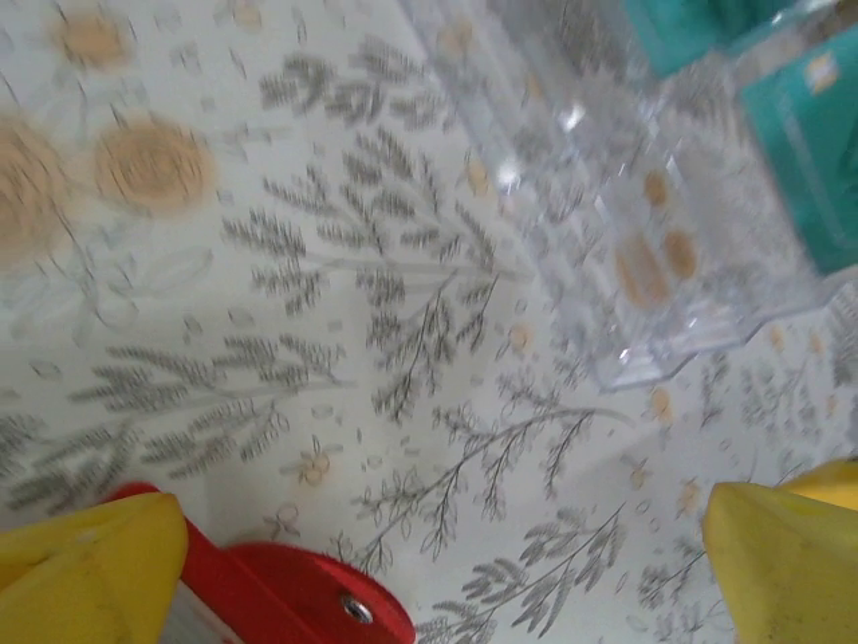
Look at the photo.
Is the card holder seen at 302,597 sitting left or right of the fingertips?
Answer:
Left.
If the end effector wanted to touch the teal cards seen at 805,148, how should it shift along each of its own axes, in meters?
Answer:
Right 0.148m / up 0.044m / forward 0.150m.
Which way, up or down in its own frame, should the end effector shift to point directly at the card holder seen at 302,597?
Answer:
Down.
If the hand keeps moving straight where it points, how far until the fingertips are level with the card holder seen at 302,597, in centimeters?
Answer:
1.8cm.
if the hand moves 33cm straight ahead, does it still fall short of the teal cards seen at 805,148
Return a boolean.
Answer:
False
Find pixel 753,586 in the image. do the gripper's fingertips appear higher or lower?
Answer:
Higher.
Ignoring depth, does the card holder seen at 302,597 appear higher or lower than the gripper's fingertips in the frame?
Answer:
Lower.
